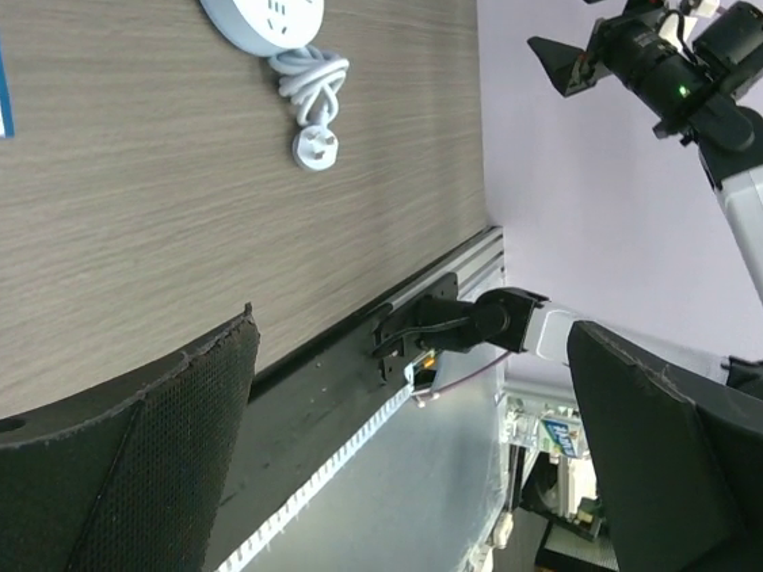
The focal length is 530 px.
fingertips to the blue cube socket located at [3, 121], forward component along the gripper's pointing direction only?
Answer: Looks like 9.4 cm.
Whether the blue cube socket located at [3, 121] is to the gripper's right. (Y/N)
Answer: N.
